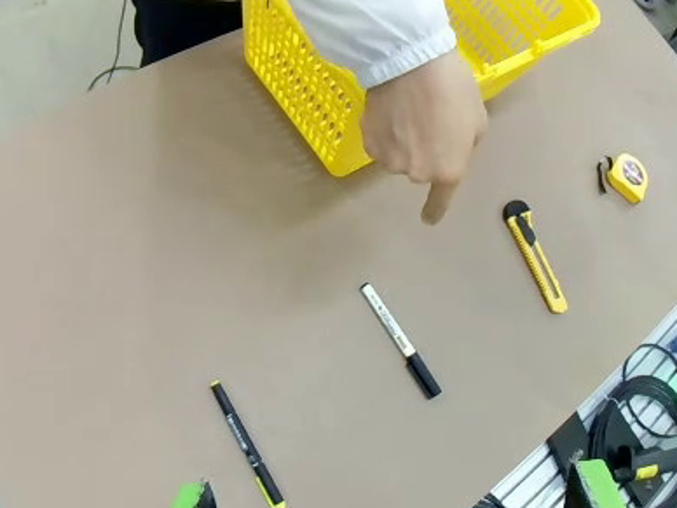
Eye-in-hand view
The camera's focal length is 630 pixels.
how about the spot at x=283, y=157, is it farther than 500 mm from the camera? Yes
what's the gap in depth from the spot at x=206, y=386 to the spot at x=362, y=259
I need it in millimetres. 90 mm
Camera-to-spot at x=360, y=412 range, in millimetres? 607 mm
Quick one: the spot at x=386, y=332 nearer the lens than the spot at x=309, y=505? No
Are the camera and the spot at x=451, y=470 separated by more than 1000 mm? No
